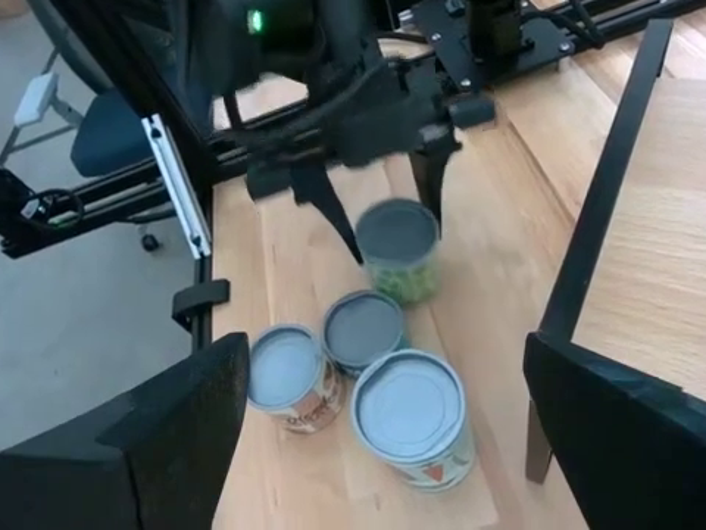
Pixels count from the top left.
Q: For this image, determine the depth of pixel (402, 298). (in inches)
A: 15.1 in
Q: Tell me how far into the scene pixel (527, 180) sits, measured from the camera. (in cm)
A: 44.0 cm
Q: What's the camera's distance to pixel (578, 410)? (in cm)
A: 8.6 cm
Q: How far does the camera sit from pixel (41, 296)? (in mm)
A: 1865 mm
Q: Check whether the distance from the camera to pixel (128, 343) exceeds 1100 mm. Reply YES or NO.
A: YES
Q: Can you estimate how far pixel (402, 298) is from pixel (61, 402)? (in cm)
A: 155.4 cm
